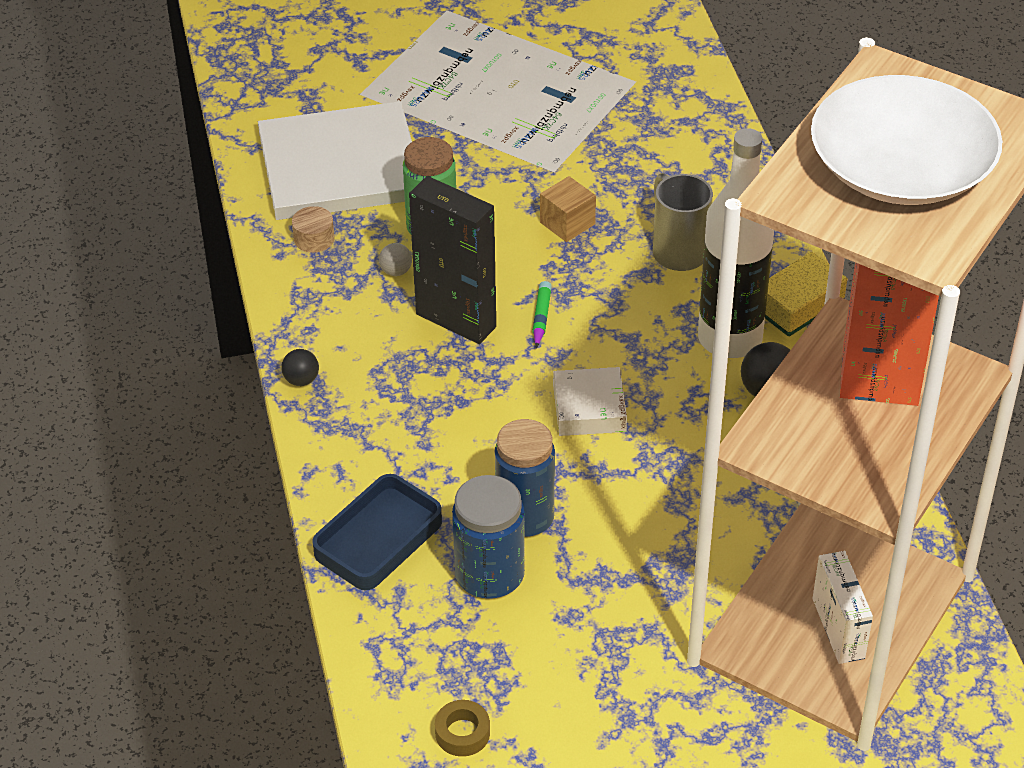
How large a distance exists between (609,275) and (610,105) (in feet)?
1.042

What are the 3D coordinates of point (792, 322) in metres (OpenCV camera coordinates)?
(0.325, -0.071, 2.538)

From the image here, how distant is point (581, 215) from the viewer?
2.657m

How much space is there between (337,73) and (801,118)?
5.108 ft

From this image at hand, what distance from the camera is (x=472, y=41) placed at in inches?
115.69

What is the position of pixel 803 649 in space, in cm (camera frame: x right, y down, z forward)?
(29.8, 27.1, 223.5)

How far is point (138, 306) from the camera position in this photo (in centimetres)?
389.5

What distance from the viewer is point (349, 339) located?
255.8cm

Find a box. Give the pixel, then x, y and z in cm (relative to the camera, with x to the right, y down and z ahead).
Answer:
[589, 401], at (8.7, 2.0, 245.1)

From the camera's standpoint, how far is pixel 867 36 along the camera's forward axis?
4405 mm

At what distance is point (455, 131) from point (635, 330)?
421 mm

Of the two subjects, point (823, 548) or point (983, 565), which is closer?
point (823, 548)

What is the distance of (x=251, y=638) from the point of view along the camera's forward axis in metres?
3.392

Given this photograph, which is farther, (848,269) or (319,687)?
(848,269)

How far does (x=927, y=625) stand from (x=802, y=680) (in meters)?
0.151

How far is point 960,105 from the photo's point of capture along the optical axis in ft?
5.964

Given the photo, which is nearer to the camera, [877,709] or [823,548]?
[877,709]

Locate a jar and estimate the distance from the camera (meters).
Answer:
(488, 536), 2.217 meters

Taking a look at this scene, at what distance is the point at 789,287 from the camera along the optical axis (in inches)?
100.55
